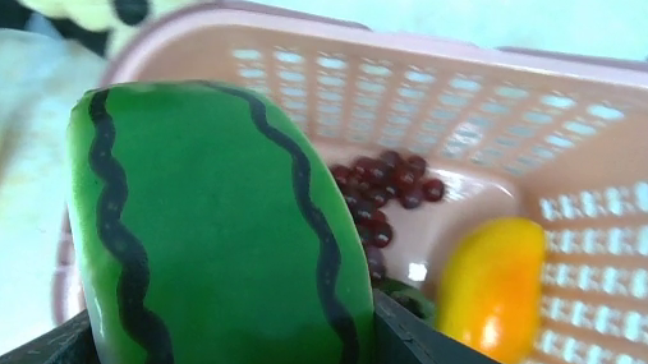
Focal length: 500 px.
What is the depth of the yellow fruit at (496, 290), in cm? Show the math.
Actual size ≈ 6.3 cm
Edges: (439, 286), (540, 293)
Size in the image = √((540 − 439)² + (293 − 286)²) = 101 px
Depth = focal length × actual size ÷ size in the image = 500 × 6.3 ÷ 101 = 31.2 cm
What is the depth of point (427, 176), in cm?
36.7
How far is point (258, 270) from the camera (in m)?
0.102
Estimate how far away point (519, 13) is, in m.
0.384
